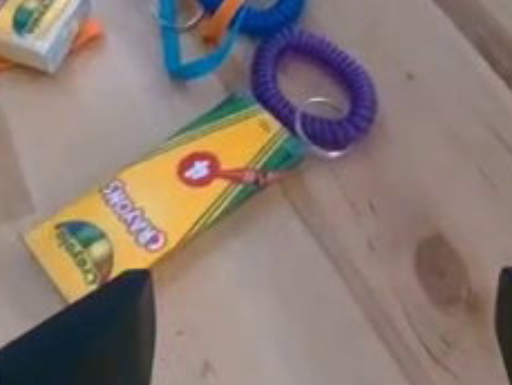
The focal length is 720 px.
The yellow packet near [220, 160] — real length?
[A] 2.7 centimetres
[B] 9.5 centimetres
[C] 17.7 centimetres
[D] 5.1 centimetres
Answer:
[B]
